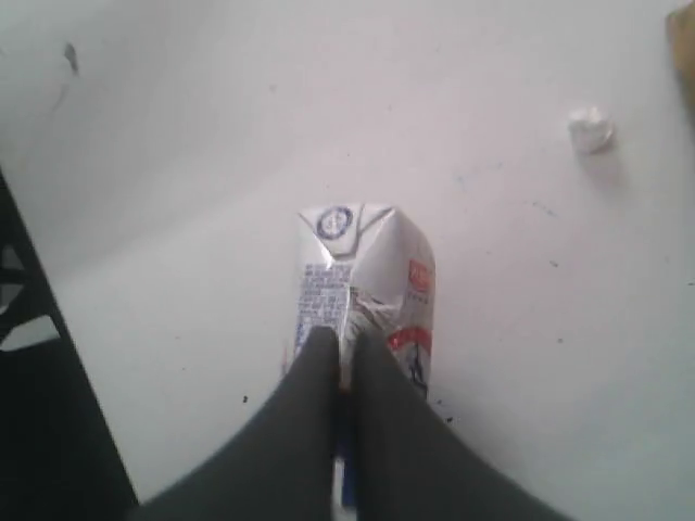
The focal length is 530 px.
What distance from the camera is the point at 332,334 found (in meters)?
0.118

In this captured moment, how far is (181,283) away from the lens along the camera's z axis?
28.3cm

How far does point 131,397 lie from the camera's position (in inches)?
11.20

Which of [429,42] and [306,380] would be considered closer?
[306,380]

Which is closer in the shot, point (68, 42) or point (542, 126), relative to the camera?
point (542, 126)

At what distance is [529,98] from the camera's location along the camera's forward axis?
0.837 feet

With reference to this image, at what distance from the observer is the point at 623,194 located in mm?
245

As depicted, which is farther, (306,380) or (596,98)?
(596,98)

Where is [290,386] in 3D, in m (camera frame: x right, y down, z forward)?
(-0.010, 0.026, 0.093)

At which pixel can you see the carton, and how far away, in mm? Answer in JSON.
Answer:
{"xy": [364, 272], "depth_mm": 121}

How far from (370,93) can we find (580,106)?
3.89 inches

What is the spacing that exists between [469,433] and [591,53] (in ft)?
0.613

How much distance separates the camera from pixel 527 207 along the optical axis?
25.3 cm

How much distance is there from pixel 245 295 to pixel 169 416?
75 millimetres

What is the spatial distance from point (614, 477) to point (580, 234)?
0.110 metres

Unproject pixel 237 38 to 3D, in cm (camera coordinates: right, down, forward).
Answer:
(-5.7, -10.5, 28.2)

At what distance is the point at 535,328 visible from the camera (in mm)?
250

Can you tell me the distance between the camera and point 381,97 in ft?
0.878
